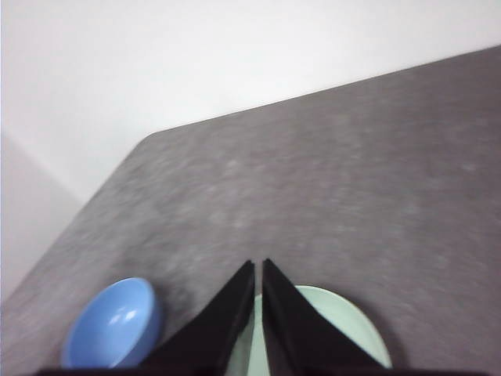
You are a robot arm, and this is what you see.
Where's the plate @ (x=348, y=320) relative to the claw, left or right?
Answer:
Looks like right.
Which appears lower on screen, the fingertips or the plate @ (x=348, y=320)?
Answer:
The plate @ (x=348, y=320) is lower in the picture.
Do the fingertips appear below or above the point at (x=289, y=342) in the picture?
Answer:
In the picture, the fingertips are above the point at (x=289, y=342).
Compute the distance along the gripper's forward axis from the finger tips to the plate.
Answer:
Something like 0.17 m.
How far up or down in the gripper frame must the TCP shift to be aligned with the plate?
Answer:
Moving 0.17 m down aligns it.
